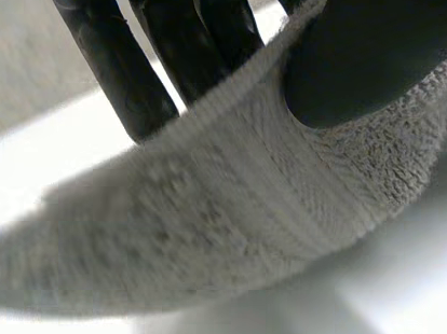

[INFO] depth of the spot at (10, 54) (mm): 621
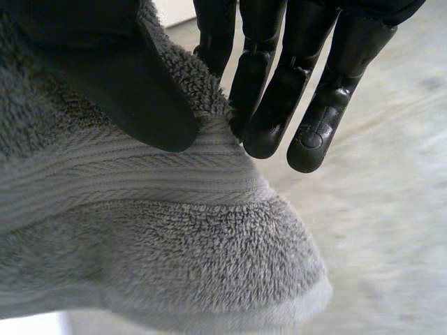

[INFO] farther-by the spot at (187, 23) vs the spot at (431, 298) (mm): 372
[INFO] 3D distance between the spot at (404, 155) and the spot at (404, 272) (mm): 274
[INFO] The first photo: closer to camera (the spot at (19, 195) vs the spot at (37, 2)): spot at (19, 195)
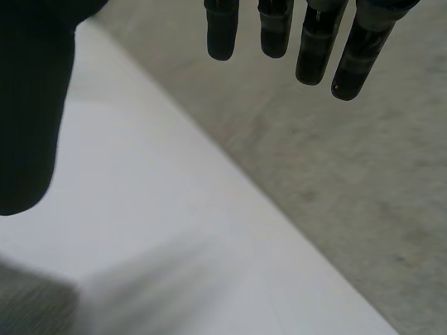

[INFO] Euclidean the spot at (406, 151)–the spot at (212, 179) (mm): 360
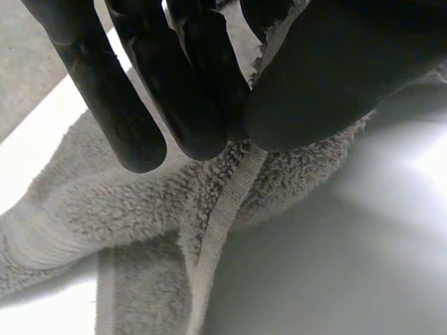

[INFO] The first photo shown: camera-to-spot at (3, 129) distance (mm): 654
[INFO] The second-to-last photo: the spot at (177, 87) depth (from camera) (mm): 821
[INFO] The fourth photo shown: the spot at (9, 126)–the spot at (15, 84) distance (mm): 70
